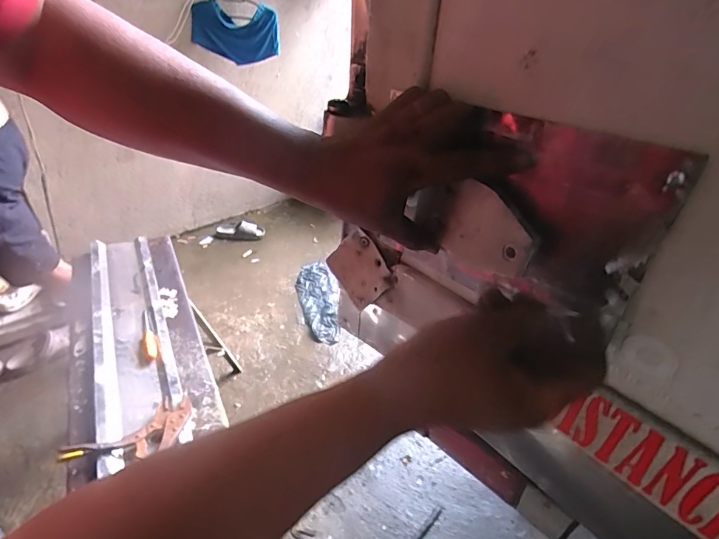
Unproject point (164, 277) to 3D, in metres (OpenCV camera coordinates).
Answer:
(-0.535, 0.023, 1.138)

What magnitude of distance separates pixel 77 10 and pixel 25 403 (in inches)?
60.51

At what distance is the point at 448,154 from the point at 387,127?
56 millimetres

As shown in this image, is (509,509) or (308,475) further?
(509,509)

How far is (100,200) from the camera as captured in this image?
183.6 cm

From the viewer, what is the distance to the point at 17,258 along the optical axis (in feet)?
3.906

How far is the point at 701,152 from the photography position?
250 millimetres

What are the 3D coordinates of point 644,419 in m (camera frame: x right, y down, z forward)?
(0.224, 0.118, 0.325)

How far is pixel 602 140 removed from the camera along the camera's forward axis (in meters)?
0.285

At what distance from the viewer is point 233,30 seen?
173.5cm

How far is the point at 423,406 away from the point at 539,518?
17.50 inches

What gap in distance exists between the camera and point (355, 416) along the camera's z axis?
0.890ft

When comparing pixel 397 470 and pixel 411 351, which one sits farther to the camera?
pixel 397 470

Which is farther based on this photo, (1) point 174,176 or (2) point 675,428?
(1) point 174,176

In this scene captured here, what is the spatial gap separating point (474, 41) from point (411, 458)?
1.234 m

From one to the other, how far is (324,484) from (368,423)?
46 millimetres

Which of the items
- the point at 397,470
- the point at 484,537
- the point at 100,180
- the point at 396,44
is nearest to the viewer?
the point at 396,44

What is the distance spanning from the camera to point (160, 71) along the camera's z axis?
32.5cm

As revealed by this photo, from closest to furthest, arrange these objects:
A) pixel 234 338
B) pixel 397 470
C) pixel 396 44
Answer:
pixel 396 44 < pixel 397 470 < pixel 234 338

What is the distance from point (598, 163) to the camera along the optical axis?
29.2cm

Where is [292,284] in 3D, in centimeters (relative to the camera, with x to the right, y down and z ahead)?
(-30.7, 7.0, 191.9)

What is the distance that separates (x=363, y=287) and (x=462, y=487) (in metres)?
0.988

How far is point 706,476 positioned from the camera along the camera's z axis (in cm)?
30.4
